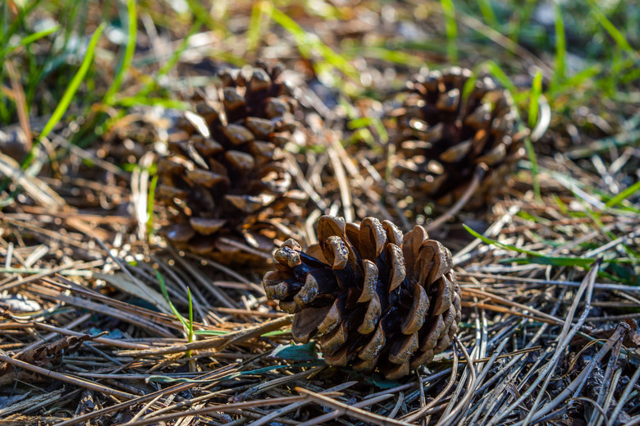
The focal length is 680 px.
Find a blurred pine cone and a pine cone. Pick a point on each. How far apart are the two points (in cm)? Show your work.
Blurred pine cone: pixel (230, 167), depth ≈ 24.8 cm
Pine cone: pixel (369, 295), depth ≈ 18.9 cm
Offset across the image ≈ 6.1 cm
Depth offset = 24.8 - 18.9 = 5.9 cm
Distance = √(offset across the image² + depth offset²) = √(6.1² + 5.9²) = 8.5 cm
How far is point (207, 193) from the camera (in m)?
0.25
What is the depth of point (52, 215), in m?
0.27
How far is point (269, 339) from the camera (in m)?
0.22
